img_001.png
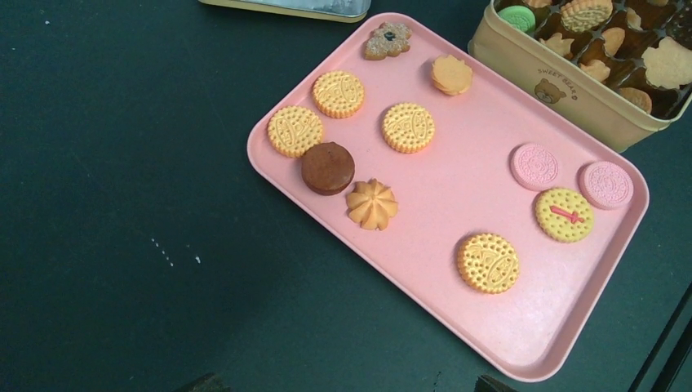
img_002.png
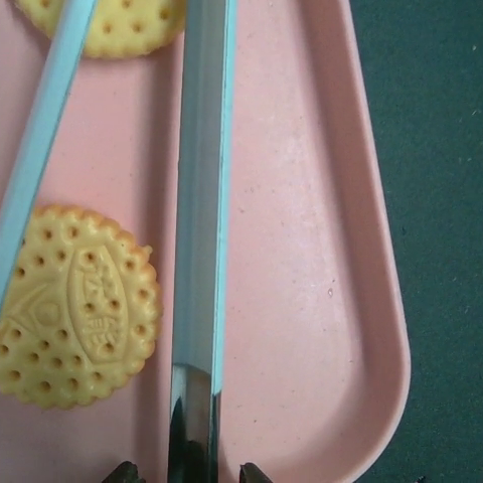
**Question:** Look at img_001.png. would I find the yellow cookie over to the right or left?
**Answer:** Right

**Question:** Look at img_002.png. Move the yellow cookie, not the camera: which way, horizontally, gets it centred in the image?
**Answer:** Right

